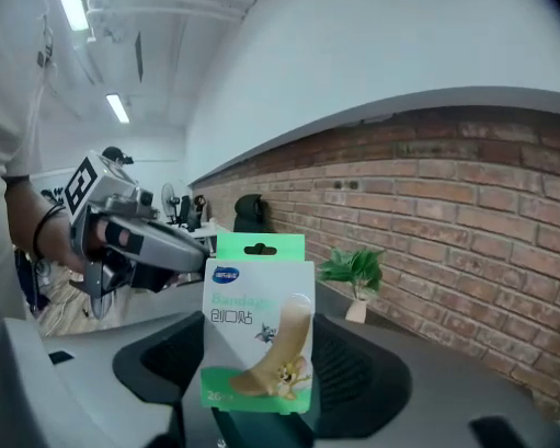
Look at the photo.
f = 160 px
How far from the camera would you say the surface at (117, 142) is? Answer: 291.9 cm
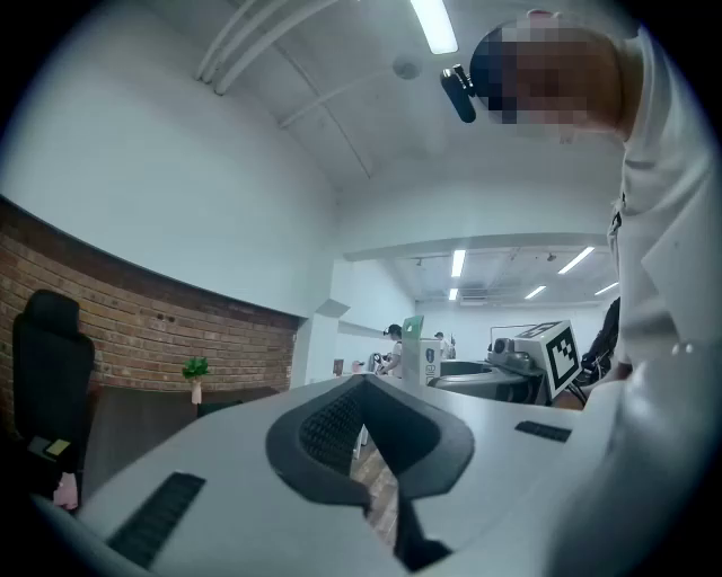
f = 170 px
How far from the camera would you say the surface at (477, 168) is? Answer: 116.1 cm
